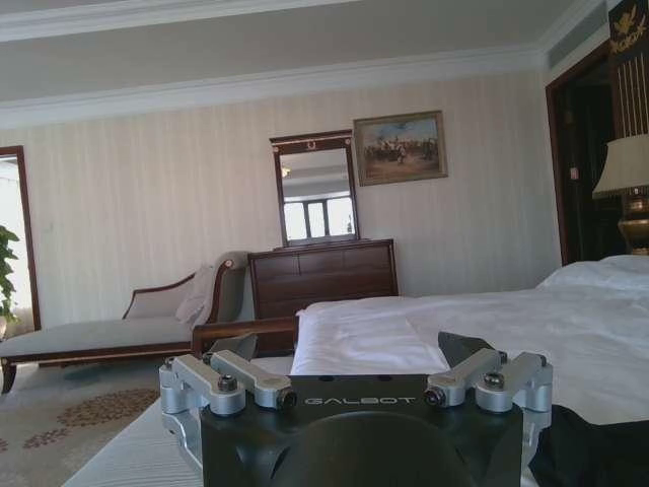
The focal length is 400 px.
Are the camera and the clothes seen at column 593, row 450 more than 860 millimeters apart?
No

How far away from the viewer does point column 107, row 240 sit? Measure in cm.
371.9 centimeters

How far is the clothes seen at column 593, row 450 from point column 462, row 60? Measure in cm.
390.9 centimeters

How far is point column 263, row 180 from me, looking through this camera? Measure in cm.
368.0 centimeters

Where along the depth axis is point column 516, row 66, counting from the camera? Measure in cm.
361.4 centimeters

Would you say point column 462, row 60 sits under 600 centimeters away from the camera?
Yes

